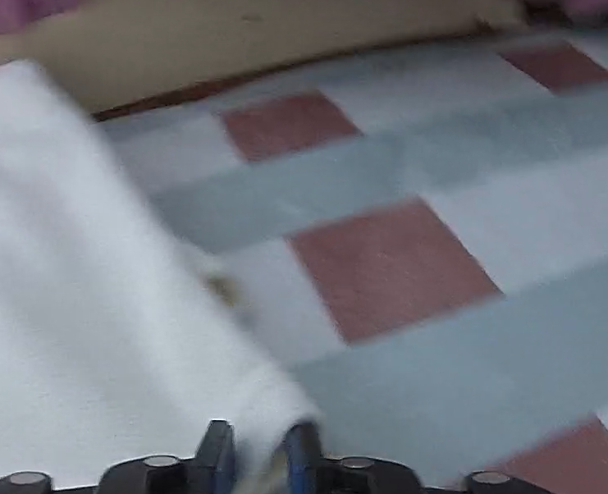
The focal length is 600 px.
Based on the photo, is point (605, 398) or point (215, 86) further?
point (215, 86)

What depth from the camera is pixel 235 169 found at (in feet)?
1.02

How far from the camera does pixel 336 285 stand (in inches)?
9.57

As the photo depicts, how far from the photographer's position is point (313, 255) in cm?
25.7

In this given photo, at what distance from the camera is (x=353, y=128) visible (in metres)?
0.33

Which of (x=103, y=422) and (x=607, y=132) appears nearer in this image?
(x=103, y=422)

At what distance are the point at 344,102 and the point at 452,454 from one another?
0.23 m

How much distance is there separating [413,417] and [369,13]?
306 millimetres

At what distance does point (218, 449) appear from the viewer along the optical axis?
0.365 feet

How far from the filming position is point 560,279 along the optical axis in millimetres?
233

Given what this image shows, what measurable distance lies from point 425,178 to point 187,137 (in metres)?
0.14

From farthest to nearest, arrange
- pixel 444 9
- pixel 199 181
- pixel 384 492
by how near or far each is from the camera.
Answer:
pixel 444 9, pixel 199 181, pixel 384 492

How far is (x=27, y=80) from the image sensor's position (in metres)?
0.29

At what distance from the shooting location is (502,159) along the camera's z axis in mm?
298

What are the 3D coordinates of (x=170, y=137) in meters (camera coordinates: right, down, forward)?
(-0.075, -0.063, 0.341)

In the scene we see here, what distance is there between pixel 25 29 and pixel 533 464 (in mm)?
344

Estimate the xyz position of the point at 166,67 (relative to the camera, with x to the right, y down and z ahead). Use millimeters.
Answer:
(-87, -117, 378)
